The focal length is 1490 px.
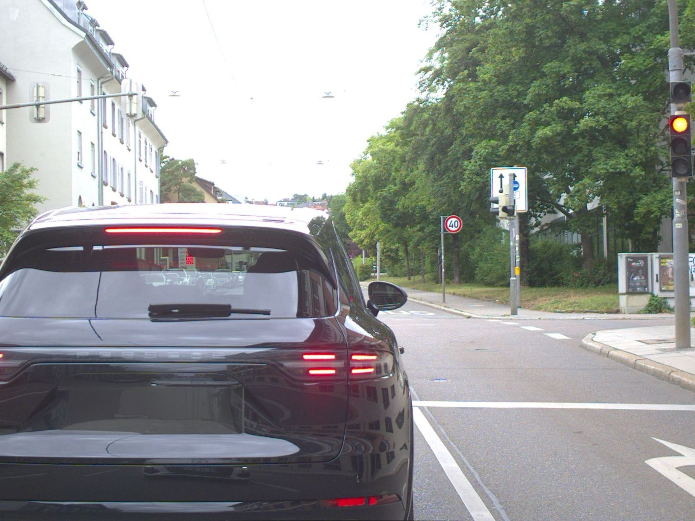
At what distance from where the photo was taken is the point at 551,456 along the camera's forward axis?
1069 centimetres

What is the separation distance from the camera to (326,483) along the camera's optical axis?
541 centimetres

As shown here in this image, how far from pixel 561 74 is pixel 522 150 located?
97.1 inches

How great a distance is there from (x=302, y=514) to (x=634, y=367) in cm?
1405

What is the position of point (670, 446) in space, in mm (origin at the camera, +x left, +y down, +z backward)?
(-2455, 1406, -11347)

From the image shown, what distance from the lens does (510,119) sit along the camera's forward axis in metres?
43.8

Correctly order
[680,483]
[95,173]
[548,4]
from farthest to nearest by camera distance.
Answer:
[95,173], [548,4], [680,483]

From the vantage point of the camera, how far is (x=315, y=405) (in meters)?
5.40

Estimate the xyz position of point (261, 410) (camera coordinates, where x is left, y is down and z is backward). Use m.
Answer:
(0.31, 0.54, -5.39)

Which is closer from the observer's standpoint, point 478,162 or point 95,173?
point 478,162

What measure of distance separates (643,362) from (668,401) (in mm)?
3856

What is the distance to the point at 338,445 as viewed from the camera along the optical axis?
17.6 feet

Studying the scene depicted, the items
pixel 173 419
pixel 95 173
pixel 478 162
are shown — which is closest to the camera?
pixel 173 419

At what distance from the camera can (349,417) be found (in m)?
5.33

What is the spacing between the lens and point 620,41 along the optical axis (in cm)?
4477

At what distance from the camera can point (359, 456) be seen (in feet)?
17.6

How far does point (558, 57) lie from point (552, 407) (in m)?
32.6

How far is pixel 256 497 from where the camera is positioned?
5.22 meters

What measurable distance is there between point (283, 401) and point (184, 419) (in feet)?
1.17

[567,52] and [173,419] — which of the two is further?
[567,52]

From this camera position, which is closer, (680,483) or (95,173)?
(680,483)

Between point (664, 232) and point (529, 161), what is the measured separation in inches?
179

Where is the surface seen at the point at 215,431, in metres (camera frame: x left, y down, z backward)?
(0.47, 0.61, -5.34)
